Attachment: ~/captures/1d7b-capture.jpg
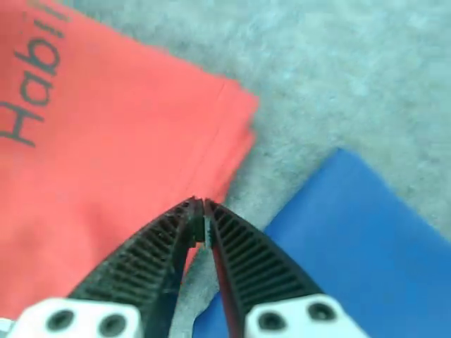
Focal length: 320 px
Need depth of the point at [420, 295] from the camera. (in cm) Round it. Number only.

17

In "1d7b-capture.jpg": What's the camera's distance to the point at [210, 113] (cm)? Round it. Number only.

16

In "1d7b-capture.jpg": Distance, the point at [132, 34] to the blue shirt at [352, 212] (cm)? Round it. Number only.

14

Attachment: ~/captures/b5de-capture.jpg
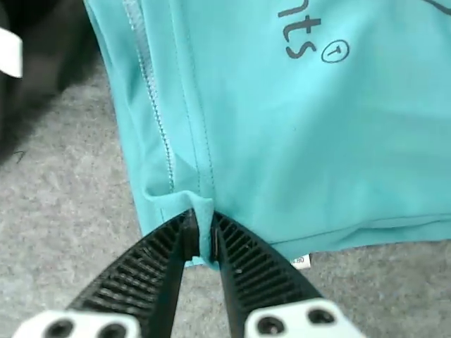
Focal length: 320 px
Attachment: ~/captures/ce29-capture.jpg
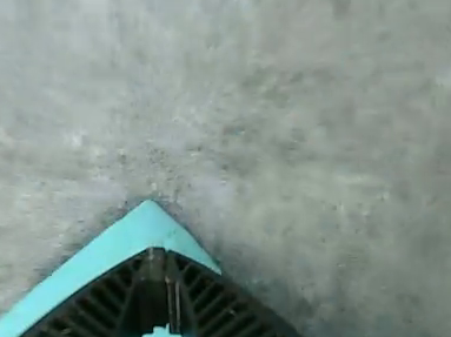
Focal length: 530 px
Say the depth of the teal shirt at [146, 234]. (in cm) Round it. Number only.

16

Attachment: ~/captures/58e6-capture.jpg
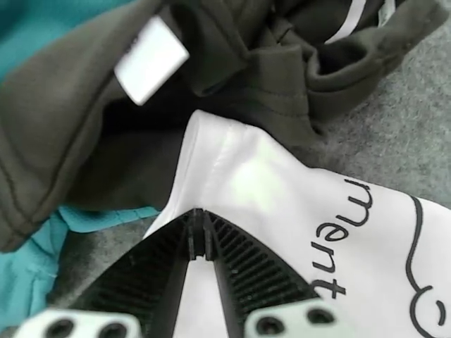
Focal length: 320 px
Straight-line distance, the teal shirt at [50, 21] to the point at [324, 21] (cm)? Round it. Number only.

9

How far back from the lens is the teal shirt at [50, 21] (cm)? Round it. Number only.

9

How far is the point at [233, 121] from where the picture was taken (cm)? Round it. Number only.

12

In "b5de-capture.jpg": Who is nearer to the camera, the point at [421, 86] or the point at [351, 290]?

point at [421, 86]

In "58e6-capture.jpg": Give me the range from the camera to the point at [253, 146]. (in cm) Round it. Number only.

12

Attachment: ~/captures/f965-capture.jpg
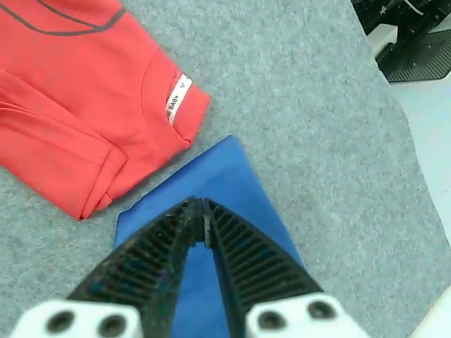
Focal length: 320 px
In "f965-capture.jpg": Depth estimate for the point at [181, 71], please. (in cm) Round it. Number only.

28

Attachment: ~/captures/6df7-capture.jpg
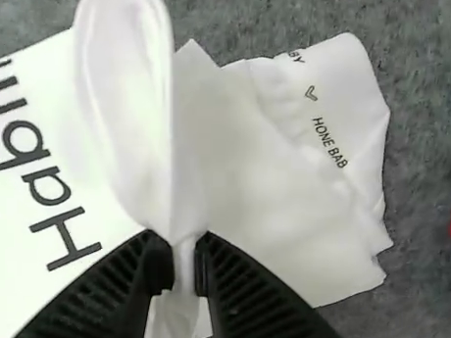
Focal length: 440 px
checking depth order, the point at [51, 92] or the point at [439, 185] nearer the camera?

point at [51, 92]

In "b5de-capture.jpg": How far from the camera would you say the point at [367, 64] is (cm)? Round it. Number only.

14

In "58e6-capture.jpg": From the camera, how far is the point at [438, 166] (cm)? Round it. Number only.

15

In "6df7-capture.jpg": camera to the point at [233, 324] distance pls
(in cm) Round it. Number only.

9

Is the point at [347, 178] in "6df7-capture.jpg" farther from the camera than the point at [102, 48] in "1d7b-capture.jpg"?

yes

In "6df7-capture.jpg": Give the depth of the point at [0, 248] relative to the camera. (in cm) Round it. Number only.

15

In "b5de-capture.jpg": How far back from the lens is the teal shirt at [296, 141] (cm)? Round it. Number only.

14

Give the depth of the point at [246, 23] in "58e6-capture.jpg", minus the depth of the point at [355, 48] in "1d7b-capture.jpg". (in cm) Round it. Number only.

-6

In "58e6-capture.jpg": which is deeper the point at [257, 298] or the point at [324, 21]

point at [324, 21]

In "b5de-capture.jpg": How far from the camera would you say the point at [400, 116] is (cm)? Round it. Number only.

14

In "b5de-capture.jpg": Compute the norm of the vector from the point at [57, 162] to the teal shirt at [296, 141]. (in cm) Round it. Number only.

12

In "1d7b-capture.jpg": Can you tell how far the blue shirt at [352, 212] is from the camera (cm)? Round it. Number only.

16

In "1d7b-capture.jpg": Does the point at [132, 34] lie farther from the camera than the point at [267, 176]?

no

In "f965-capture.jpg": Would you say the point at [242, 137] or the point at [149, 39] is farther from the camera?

point at [242, 137]

